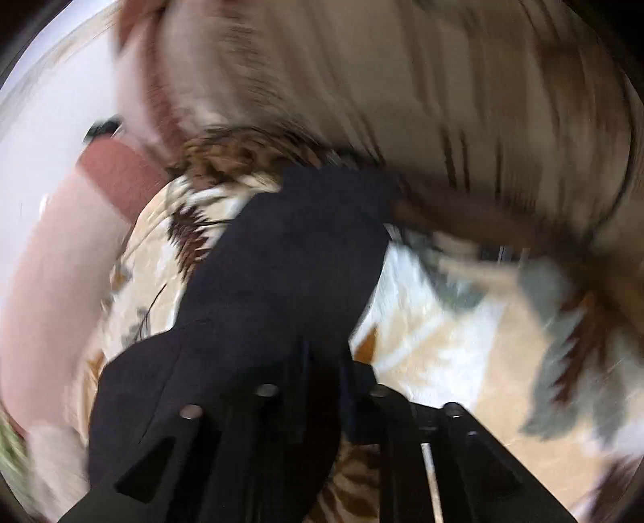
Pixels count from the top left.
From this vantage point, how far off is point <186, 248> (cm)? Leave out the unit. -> 25.8
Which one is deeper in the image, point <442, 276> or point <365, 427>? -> point <442, 276>
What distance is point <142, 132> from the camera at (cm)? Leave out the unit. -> 32.1
